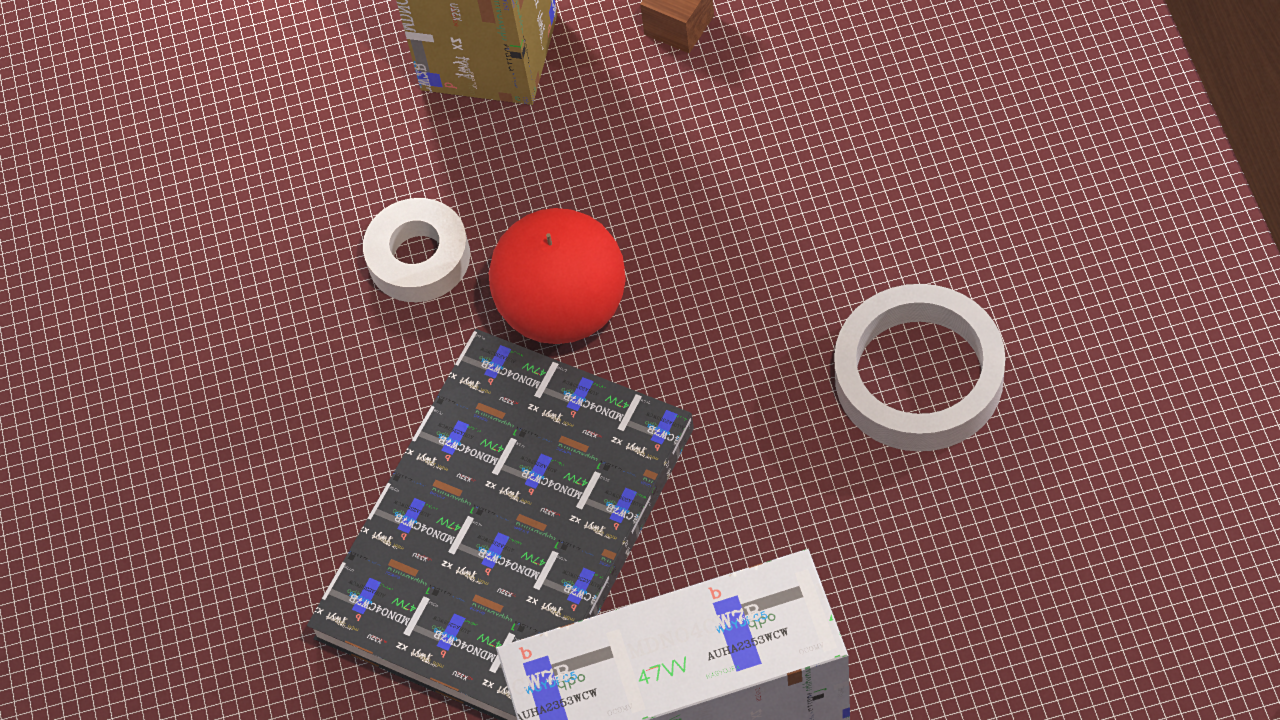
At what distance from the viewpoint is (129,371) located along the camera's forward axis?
1618 mm

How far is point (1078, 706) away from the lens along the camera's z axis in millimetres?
1464

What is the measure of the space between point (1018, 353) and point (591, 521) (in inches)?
11.11

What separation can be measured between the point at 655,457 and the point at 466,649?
0.161 meters

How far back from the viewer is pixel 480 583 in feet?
4.943

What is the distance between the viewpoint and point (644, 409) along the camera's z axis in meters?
1.552

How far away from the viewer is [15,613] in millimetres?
1545

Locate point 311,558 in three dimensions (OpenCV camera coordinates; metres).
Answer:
(-0.196, 0.119, 1.547)

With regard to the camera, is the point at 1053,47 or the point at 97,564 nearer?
the point at 97,564

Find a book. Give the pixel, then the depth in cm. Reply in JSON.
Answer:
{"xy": [500, 520], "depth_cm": 152.5}

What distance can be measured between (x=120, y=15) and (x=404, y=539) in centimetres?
46.0

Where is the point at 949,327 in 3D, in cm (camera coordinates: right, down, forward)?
(18.9, -2.0, 158.4)

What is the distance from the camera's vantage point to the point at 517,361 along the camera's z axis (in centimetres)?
157.5

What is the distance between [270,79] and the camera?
171.6 centimetres

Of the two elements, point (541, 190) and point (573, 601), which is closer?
point (573, 601)

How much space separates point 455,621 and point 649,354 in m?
0.215

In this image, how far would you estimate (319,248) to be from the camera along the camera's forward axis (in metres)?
1.650
